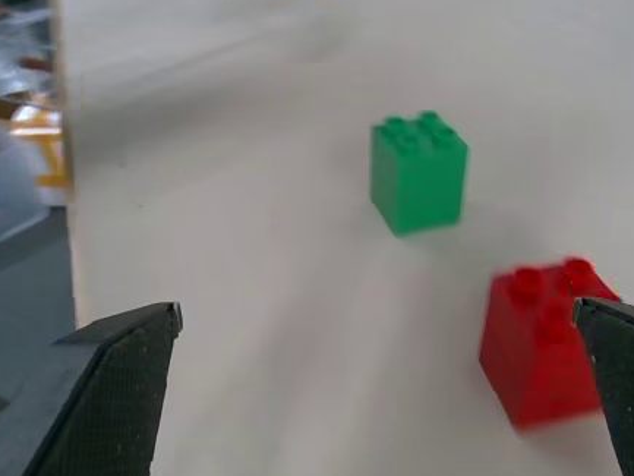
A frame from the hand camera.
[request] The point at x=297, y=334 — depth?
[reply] 0.206m
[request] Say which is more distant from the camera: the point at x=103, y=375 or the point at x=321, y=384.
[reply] the point at x=321, y=384
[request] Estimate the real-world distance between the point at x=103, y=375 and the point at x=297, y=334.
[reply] 0.136m
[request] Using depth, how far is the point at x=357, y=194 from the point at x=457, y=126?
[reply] 0.085m
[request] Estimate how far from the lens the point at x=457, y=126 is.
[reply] 0.322m
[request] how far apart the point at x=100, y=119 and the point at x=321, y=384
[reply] 0.240m
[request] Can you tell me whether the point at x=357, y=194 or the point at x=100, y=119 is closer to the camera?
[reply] the point at x=357, y=194
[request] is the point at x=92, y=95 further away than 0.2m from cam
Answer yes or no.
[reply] yes
